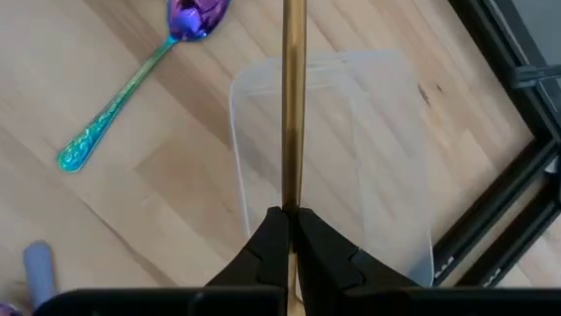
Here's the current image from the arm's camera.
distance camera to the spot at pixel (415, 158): 14 in
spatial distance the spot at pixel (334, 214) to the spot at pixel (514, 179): 8 in
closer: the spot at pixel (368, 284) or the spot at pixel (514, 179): the spot at pixel (368, 284)
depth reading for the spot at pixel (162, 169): 11 in
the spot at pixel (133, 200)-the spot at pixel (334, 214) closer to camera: the spot at pixel (133, 200)
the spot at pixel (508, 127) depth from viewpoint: 15 in
